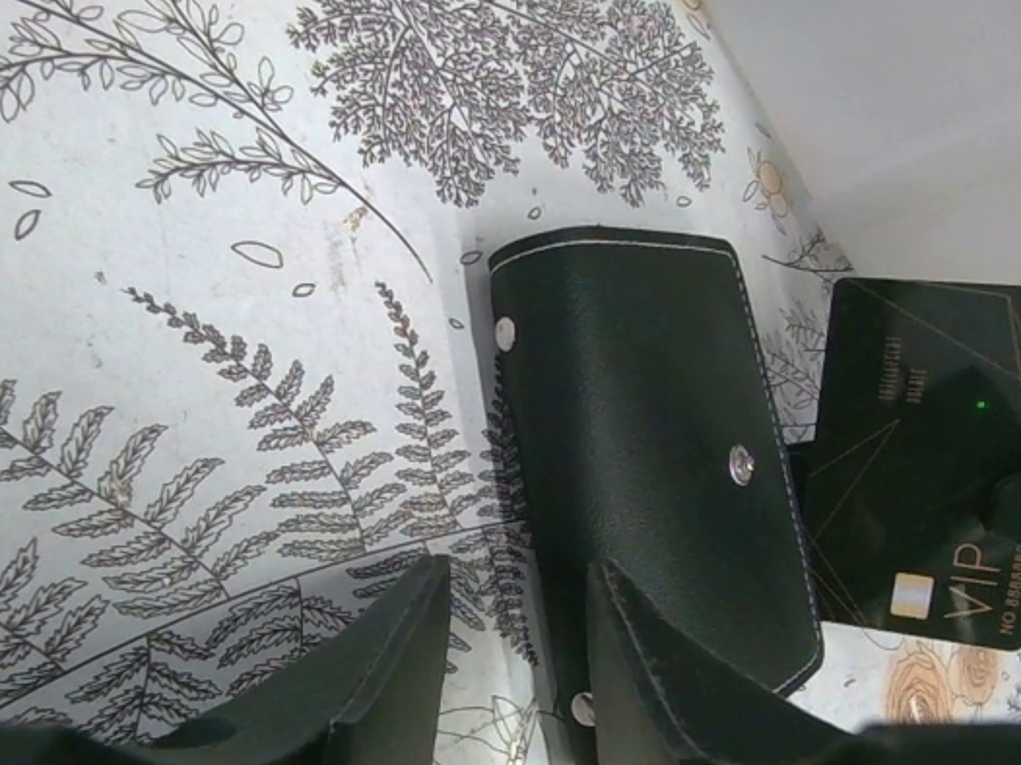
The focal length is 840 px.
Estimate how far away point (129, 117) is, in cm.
12.9
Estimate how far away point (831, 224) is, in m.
0.243
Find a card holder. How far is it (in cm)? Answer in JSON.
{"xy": [657, 472], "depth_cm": 16.4}
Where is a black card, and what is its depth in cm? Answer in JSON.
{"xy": [954, 356], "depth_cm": 18.6}
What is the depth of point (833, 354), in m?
0.194
